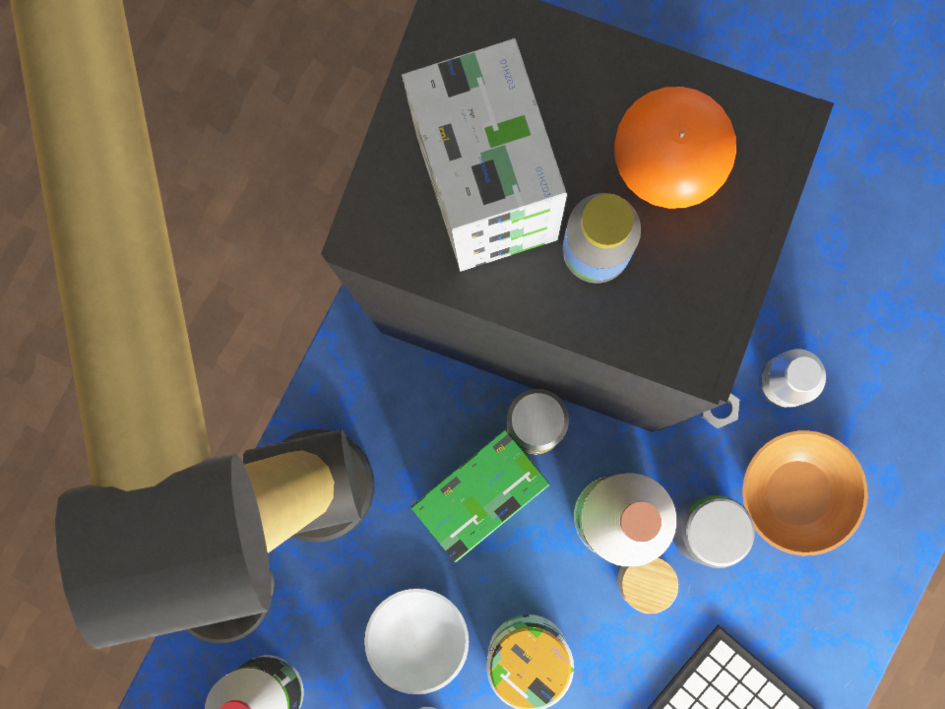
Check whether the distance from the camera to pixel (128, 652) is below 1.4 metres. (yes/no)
No.

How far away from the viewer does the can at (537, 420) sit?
Around 1.39 metres.

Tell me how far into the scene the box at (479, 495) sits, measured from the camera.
Around 1.35 metres.

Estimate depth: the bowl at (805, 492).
Around 1.51 metres.

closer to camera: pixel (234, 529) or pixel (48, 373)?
Pixel (234, 529).

